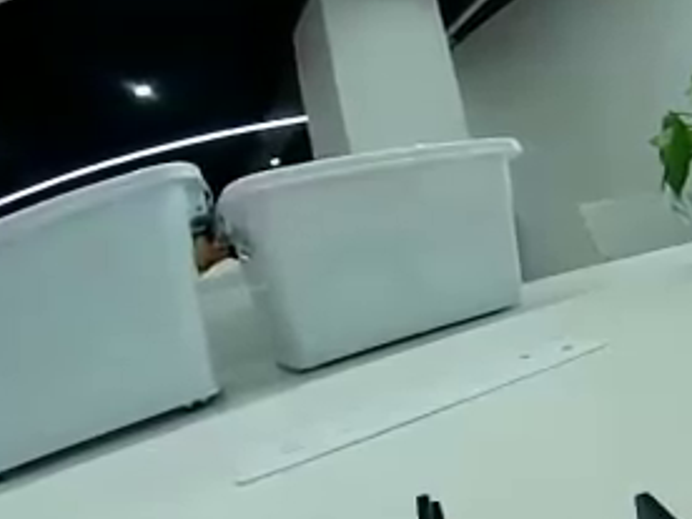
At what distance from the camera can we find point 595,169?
3093mm

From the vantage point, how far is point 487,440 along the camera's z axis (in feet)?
0.87

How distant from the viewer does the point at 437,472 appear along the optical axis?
24.3cm

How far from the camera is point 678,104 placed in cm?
236.0

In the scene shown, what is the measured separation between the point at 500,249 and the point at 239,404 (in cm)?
39.0

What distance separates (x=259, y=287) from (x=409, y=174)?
0.752 ft

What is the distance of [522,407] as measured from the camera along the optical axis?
299 mm

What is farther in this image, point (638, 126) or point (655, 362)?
point (638, 126)

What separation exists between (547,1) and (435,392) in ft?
11.94

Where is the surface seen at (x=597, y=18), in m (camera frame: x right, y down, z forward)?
(1.426, -1.572, 2.798)

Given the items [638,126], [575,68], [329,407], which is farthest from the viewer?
[575,68]

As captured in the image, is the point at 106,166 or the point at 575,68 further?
the point at 106,166

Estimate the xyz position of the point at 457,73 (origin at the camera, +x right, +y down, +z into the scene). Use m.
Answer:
(0.895, -1.664, 4.443)

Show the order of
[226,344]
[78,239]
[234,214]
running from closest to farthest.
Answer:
[78,239]
[234,214]
[226,344]

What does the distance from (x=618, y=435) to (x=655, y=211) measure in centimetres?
110.6

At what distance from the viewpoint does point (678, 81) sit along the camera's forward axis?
91.61 inches

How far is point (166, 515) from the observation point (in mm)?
279

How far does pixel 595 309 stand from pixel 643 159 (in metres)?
2.65

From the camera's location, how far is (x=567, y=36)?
3.10 meters

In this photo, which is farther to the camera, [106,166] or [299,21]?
[106,166]

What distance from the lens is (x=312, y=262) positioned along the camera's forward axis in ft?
2.06

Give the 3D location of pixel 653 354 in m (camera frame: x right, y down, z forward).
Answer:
(0.216, 0.063, 0.327)

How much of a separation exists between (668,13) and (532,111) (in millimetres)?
1383
